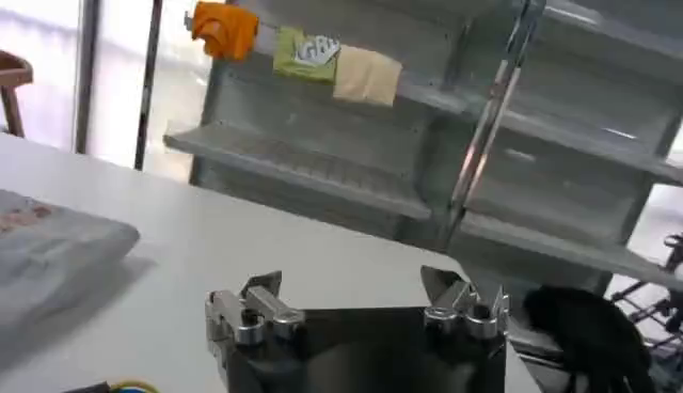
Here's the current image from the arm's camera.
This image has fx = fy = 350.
Which one's further back, the shirt at (53, 250) or the point at (634, 238)? point at (634, 238)
The point at (2, 231) is how far from the camera? Use m. Roughly is fine. Leave out the unit. 0.3
what is distance of the point at (513, 138) to the camera
Use m. Roughly is fine. Leave out the unit. 1.5
If you measured straight from the point at (333, 120) to the shirt at (53, 250) with a ruler, what would you get? Use m. Roughly is fine. Leave out the unit. 1.2
need distance the point at (2, 231) to the point at (526, 208)
Use m. Roughly is fine. Leave out the unit. 1.7
